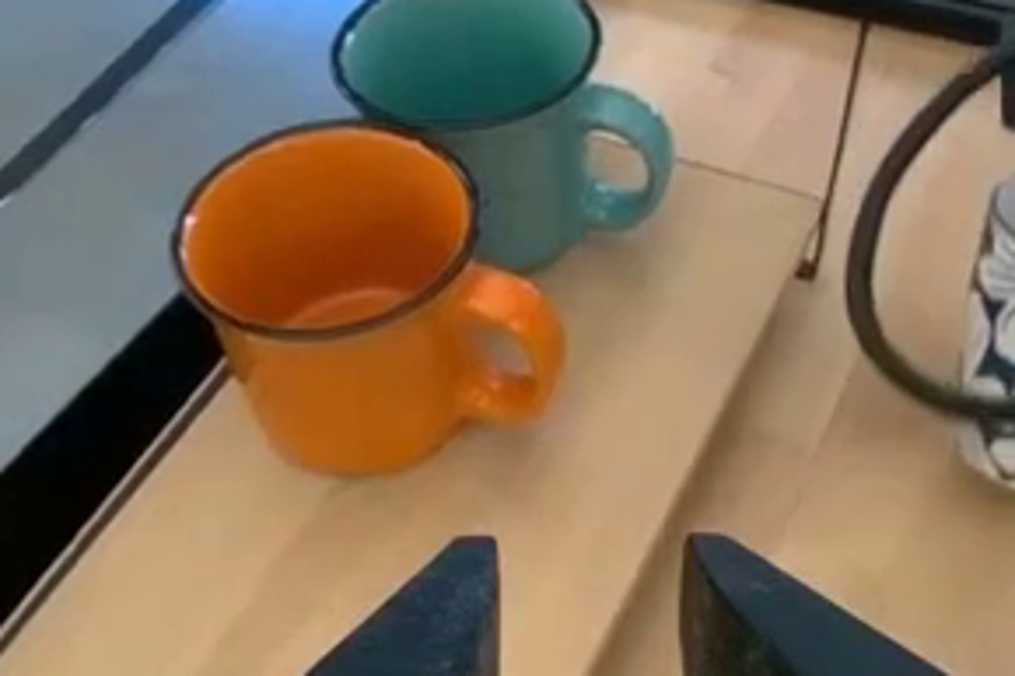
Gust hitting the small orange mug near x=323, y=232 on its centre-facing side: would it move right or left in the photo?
left

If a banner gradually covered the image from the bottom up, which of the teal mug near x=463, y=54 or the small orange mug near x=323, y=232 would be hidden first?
the small orange mug

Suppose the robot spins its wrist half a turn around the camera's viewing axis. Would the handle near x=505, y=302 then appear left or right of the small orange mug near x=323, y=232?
left

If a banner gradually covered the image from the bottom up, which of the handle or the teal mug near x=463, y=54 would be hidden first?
the handle

